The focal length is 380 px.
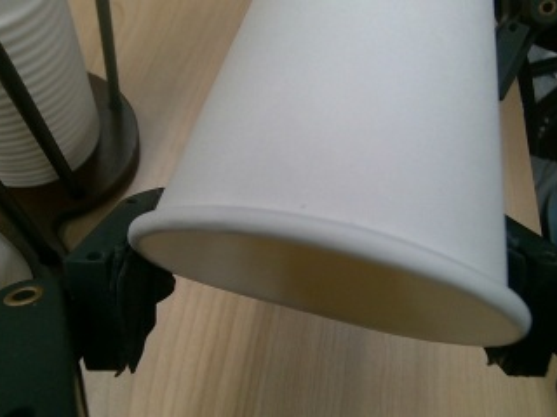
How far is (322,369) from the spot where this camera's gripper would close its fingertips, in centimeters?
11.9

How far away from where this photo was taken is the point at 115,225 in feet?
0.256

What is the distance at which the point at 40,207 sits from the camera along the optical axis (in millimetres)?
191

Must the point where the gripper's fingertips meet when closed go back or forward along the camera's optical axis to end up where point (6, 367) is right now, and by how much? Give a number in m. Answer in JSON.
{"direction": "back", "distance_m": 0.064}

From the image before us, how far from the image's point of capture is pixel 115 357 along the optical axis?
0.232ft

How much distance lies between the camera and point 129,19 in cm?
28.1

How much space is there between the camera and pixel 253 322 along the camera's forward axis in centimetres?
20.3

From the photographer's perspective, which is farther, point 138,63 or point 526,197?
point 526,197

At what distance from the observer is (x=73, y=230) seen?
0.200 metres

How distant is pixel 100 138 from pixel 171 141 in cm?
4.3

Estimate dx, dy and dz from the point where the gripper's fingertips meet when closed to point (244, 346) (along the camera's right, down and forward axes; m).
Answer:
(-0.022, 0.066, 0.083)

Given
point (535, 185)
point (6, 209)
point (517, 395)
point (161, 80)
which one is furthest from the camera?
point (535, 185)

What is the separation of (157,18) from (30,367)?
0.301 m

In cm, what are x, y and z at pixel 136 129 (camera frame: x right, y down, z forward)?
(-8.8, -4.9, 22.7)

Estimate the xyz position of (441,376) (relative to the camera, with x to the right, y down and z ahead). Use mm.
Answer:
(91, 94, 215)

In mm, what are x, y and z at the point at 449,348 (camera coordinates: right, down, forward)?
(99, 82, 224)

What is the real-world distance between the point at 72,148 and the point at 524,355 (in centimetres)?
20.4

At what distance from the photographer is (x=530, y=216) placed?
0.286m

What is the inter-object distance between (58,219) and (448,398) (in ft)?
0.761

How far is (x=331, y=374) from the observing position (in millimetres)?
200

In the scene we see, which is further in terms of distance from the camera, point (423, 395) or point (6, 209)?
point (423, 395)

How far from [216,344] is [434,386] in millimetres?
122

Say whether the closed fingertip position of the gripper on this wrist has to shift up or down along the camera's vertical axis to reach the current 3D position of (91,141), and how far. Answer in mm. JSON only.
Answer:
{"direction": "up", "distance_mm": 44}

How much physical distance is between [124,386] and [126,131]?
0.143m

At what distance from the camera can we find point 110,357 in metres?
0.071

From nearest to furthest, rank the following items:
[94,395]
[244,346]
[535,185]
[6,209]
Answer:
[6,209]
[94,395]
[244,346]
[535,185]

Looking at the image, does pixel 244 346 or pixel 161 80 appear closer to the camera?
pixel 244 346
